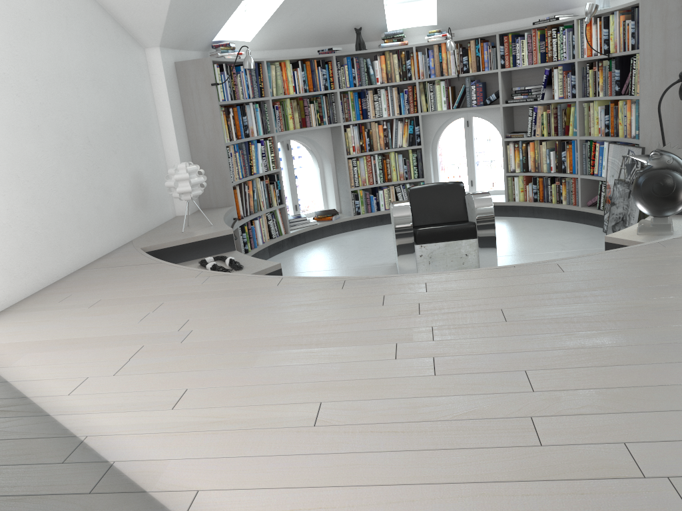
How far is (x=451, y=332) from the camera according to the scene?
2149 mm

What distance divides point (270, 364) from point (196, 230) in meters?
2.74

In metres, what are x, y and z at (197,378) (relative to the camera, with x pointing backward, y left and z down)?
(-2.02, 0.49, 0.48)

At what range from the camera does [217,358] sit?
7.11 ft

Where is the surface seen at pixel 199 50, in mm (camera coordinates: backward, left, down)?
(-5783, 1386, -1833)

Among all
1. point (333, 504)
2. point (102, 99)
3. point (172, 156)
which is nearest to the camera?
point (333, 504)

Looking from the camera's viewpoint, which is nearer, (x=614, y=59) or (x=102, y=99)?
(x=102, y=99)

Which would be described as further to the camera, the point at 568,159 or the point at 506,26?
the point at 506,26

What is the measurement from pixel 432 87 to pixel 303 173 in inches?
801

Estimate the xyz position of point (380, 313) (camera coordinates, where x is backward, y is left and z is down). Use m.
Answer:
(-2.42, -0.16, 0.31)

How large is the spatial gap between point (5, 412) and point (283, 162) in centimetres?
1396

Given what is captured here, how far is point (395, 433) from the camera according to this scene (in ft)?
5.11

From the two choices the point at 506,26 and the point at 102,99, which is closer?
the point at 102,99

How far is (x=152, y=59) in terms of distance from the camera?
5079 mm

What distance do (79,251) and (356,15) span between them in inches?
165

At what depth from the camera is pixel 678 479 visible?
126 centimetres

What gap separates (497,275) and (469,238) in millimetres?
2172

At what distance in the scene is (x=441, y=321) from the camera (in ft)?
7.42

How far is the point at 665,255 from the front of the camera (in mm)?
2697

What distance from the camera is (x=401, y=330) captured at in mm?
2221

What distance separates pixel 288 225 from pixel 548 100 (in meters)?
3.09

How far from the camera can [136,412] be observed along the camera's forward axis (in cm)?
184

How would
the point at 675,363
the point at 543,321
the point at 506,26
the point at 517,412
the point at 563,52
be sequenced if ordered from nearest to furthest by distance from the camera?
the point at 517,412, the point at 675,363, the point at 543,321, the point at 563,52, the point at 506,26
